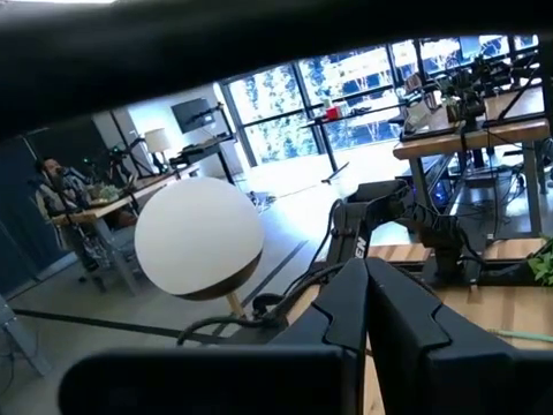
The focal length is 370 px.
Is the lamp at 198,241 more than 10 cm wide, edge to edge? yes
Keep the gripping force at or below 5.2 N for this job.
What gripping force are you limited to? The gripping force is limited to 5.2 N.
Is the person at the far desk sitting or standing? sitting
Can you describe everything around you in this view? You are in a bright room with tall windows and several wooden-topped tables holding equipment. A white rounded object with a dark base is near you, beside a black robot arm and loose cables on a wooden surface. A person is at a desk in the background on the left, and dark gripper parts fill the bottom of the view.
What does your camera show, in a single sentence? A tilted view of a robotics workspace with a white rounded object, a black robot arm on a wooden tabletop, and desks in front of large windows.
